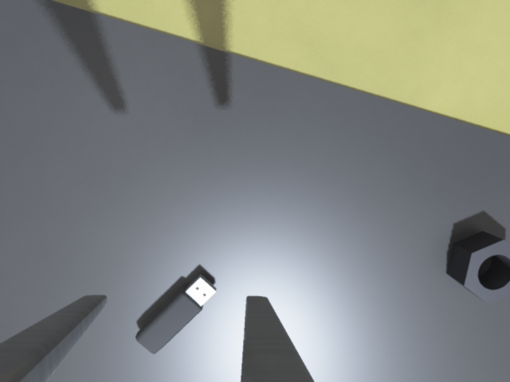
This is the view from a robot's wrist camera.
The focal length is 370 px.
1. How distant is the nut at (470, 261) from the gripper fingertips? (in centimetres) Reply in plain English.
The gap between the jaw tips and the nut at (470, 261) is about 16.1 centimetres.
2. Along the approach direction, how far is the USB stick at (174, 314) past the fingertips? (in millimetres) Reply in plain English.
The forward distance from the fingertips along the tool axis to the USB stick at (174, 314) is 76 millimetres.
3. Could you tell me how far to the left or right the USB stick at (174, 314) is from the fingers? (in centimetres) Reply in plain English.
With respect to the gripper tips, the lateral displacement of the USB stick at (174, 314) is 1.9 centimetres left.
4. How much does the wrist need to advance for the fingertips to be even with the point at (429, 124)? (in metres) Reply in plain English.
Only counting the approach direction, the point at (429, 124) is forward of the fingertip plane by 0.094 metres.
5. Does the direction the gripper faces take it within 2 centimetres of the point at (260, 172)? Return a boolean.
False
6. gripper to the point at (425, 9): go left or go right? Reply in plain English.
With the gripper as reference, the point at (425, 9) sits to the right.
